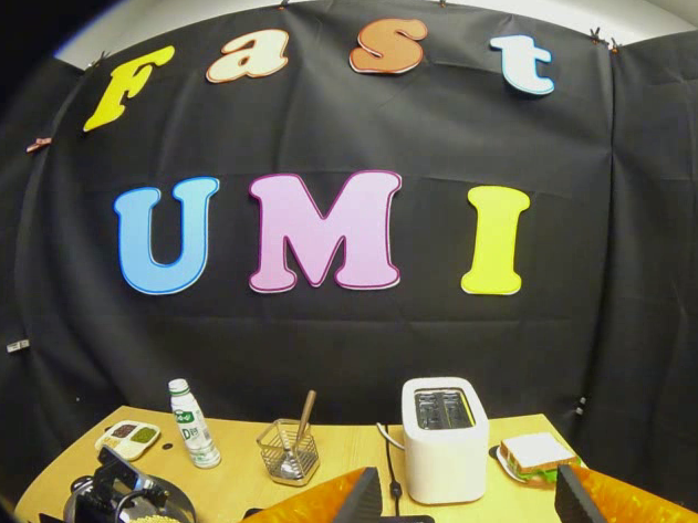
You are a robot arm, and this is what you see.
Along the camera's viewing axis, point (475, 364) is 34 in out.
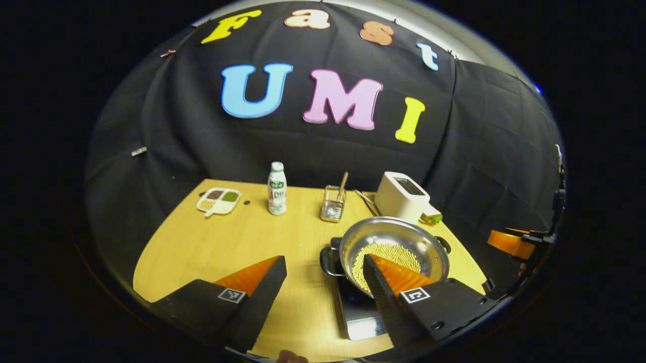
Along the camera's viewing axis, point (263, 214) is 21 in out.
